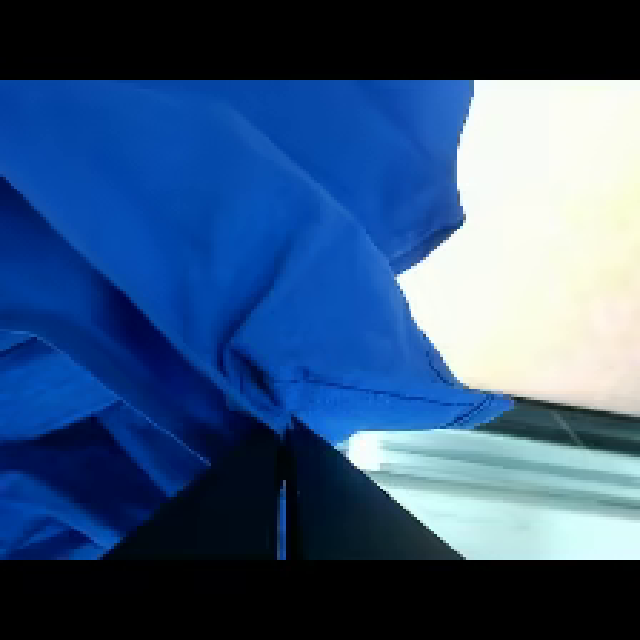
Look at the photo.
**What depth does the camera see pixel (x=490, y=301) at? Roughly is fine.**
Its depth is about 15 inches.

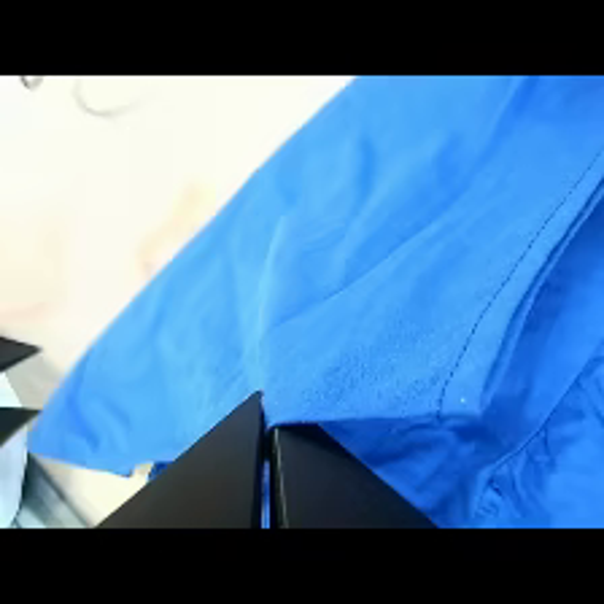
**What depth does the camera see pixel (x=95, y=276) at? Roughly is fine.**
Its depth is about 19 inches.

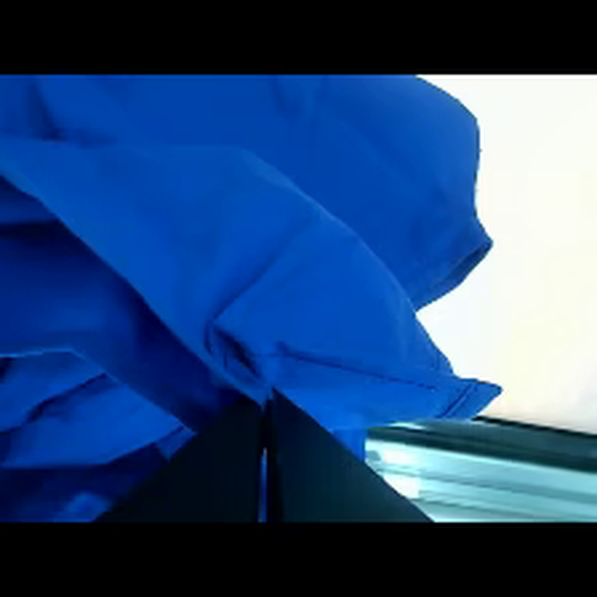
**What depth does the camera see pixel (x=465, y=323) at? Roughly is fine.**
Its depth is about 15 inches.

